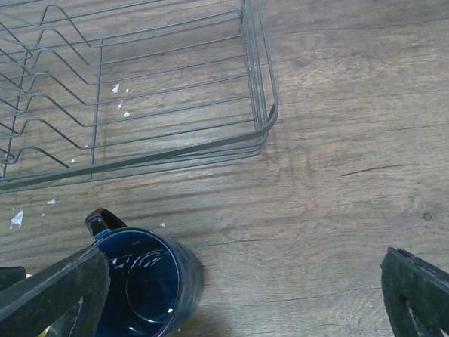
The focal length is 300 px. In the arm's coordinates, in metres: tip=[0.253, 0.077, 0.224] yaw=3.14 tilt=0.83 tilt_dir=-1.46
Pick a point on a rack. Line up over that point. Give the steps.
Rack: pixel (153, 82)
Spot straight below the gripper: (269, 276)
Offset right in the image ≈ -0.144 m
Offset up in the image ≈ 0.237 m
Image right, in the arm's axes = (cos(yaw), sin(yaw)) = (cos(3.14), sin(3.14)) = (-1.000, 0.002)
Image up, in the arm's axes = (-sin(yaw), cos(yaw)) = (-0.002, -1.000)
Move = offset right * image right + offset up * image up = -0.144 * (-1.000, 0.002) + 0.237 * (-0.002, -1.000) = (0.144, -0.237) m
Goal = tip + move = (0.253, 0.077) + (0.144, -0.237) = (0.397, -0.160) m
Distance to move = sqrt(0.144^2 + (-0.237)^2) = 0.277 m
Lined up before moving (within 0.02 m)? 0.277 >= 0.02, so no
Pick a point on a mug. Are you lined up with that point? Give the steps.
Mug: pixel (155, 273)
Spot straight below the gripper: (269, 276)
Offset right in the image ≈ -0.114 m
Offset up in the image ≈ 0.003 m
Image right, in the arm's axes = (cos(yaw), sin(yaw)) = (cos(3.14), sin(3.14)) = (-1.000, 0.002)
Image up, in the arm's axes = (-sin(yaw), cos(yaw)) = (-0.002, -1.000)
Move = offset right * image right + offset up * image up = -0.114 * (-1.000, 0.002) + 0.003 * (-0.002, -1.000) = (0.114, -0.003) m
Goal = tip + move = (0.253, 0.077) + (0.114, -0.003) = (0.367, 0.074) m
Distance to move = sqrt(0.114^2 + (-0.003)^2) = 0.114 m
Lined up (within 0.02 m)? 0.114 >= 0.02, so no
